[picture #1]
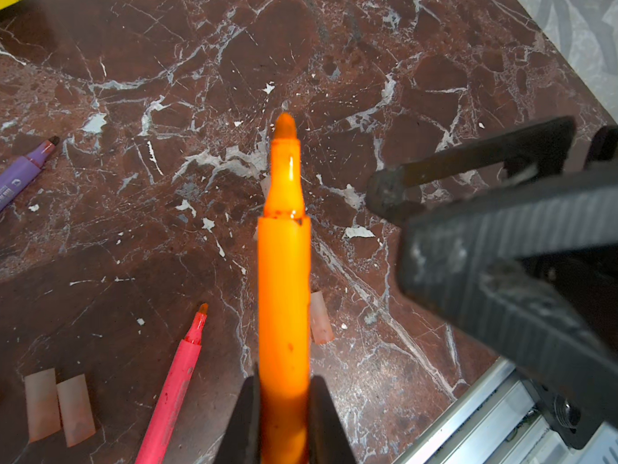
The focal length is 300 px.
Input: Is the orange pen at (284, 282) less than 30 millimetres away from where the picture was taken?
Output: no
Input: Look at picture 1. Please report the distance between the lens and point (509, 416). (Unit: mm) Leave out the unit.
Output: 271
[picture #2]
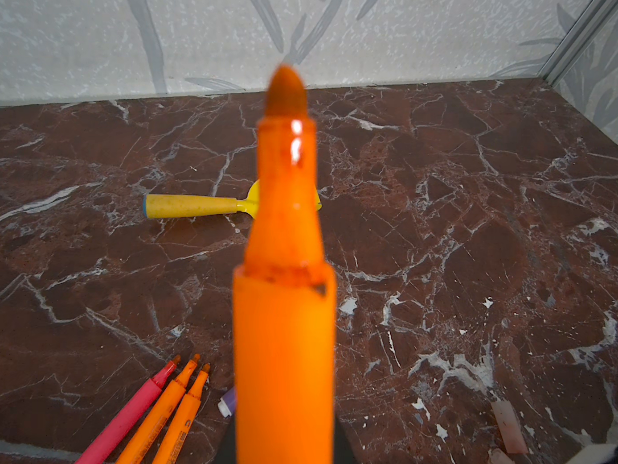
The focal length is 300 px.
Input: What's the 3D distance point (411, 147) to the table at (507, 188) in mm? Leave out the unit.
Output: 146
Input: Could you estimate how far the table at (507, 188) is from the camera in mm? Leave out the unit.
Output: 457
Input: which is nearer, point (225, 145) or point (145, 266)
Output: point (145, 266)
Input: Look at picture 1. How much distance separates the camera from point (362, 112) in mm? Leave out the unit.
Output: 315
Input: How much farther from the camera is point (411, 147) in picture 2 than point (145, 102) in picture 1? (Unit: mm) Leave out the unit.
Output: 223
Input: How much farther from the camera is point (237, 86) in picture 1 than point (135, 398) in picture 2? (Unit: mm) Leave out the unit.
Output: 49
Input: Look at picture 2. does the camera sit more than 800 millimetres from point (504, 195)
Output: no
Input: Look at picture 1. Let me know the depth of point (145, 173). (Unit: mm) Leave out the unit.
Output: 239
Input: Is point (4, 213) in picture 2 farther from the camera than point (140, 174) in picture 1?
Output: yes
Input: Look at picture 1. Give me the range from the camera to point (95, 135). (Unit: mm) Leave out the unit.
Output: 236
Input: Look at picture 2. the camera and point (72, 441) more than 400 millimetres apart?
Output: no
